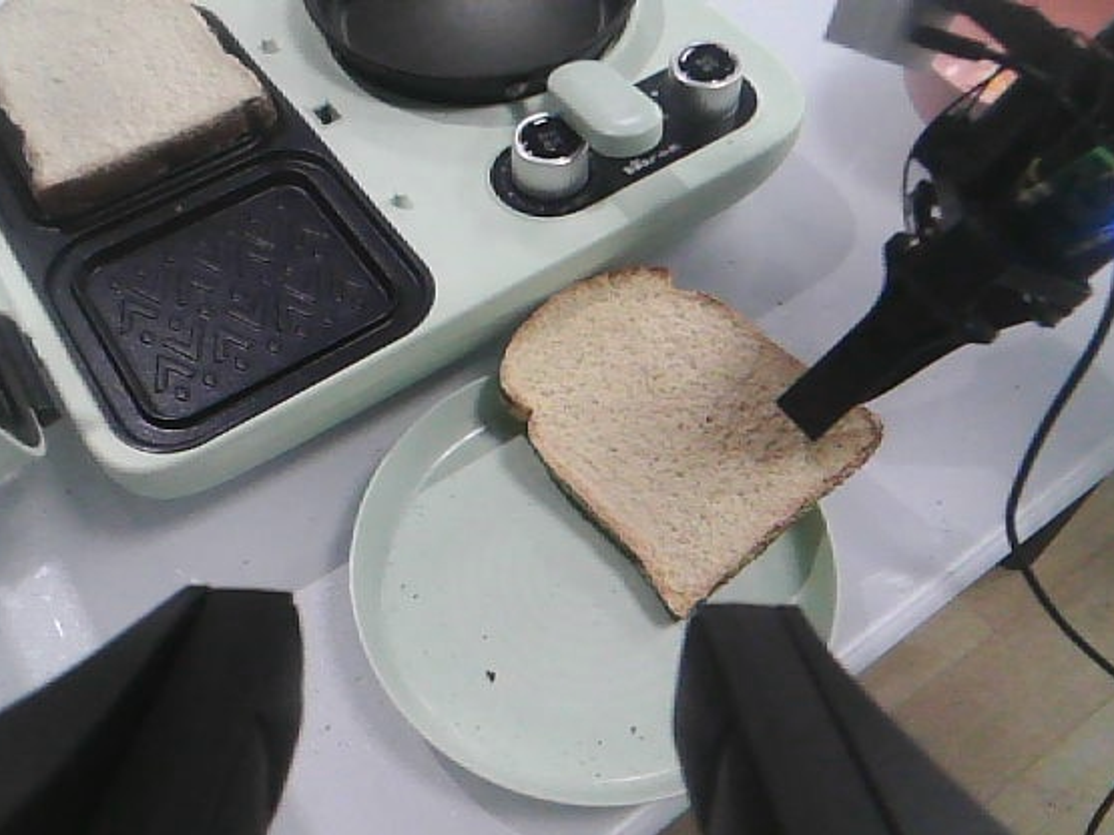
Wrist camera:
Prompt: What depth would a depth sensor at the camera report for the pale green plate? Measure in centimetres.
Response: Roughly 38 centimetres

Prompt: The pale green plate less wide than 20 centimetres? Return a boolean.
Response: True

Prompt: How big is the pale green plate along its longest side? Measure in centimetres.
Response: Roughly 16 centimetres

